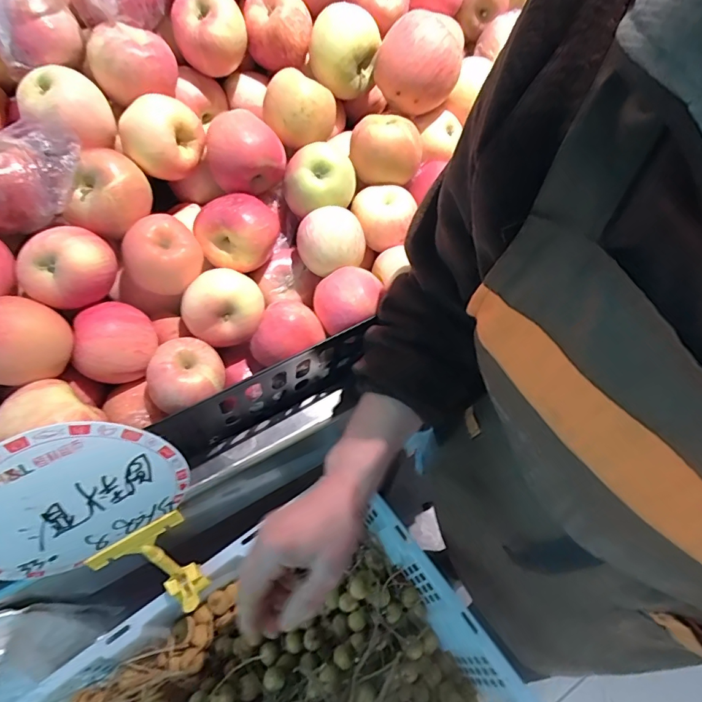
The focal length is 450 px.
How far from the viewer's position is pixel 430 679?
58.4cm

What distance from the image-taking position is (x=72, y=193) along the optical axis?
402mm

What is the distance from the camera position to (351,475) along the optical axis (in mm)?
368

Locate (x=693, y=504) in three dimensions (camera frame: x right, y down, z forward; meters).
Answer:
(0.161, 0.072, 0.214)

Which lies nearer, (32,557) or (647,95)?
(647,95)

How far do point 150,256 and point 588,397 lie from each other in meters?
0.364

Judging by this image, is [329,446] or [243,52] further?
[329,446]

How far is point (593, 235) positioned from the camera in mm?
221

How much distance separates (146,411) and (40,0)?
1.267 feet

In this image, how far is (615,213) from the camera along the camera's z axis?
21.2cm

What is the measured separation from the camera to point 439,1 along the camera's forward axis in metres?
0.557

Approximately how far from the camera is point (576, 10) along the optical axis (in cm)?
18.9

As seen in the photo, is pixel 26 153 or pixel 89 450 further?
pixel 26 153

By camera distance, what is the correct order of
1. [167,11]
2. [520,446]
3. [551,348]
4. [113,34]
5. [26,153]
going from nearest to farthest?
1. [551,348]
2. [520,446]
3. [26,153]
4. [113,34]
5. [167,11]

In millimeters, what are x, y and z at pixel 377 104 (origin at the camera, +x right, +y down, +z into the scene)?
(34, -318, 586)

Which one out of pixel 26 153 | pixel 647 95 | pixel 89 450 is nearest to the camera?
pixel 647 95

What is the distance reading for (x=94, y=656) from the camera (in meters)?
0.488

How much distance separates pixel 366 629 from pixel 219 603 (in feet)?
0.622

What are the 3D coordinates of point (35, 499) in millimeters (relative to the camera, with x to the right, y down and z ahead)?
(-237, 112, 341)

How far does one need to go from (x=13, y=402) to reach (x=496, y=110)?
382 mm

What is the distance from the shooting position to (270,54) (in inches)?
19.72

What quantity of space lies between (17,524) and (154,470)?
100 millimetres

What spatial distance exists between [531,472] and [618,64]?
238mm
